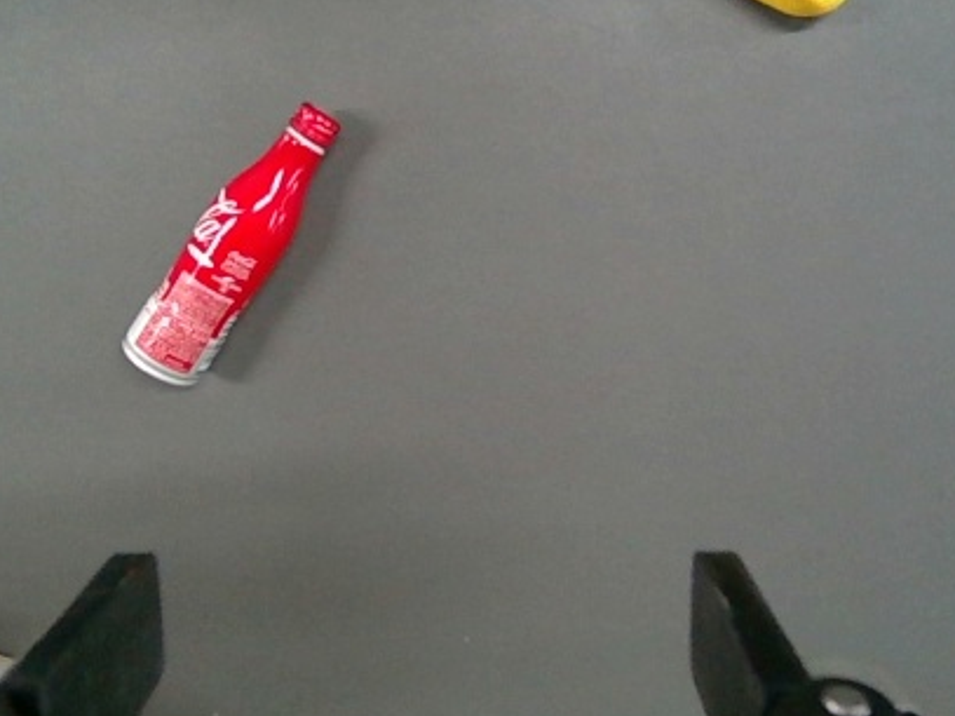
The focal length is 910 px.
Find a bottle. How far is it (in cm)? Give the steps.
Pixel: (240, 235)
Edges: (149, 374), (323, 113)
Apparent size = √((323 − 149)² + (374 − 113)²) = 314 px
Physical size ≈ 18.8 cm
Distance from the camera = focal length × physical size ÷ apparent size = 910 × 18.8 ÷ 314 = 54.5 cm
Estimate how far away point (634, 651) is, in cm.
59.9
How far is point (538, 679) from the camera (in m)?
0.602
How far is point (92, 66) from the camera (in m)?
0.572
